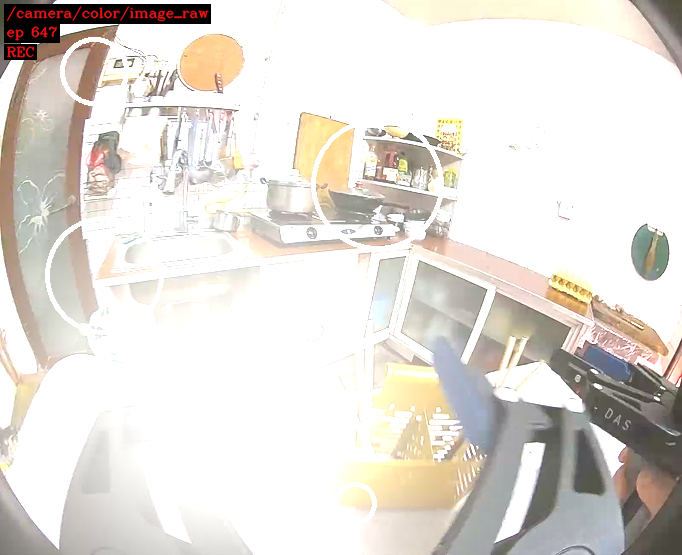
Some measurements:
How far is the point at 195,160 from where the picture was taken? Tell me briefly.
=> Looks like 105.7 cm.
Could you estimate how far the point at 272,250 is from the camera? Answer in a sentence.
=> Its depth is about 101.7 cm.
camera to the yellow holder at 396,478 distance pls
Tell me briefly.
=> About 17.6 cm.
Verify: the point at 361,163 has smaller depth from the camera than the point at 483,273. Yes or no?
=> No.
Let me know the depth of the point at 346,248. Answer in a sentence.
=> The depth is 119.3 cm.
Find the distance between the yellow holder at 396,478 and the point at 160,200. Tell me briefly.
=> Somewhere around 134.6 cm.
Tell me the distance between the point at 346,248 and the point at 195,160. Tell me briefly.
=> ~85.9 cm
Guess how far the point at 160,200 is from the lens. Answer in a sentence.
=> That's 101.4 cm.
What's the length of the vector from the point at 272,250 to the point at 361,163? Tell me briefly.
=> 111.7 cm
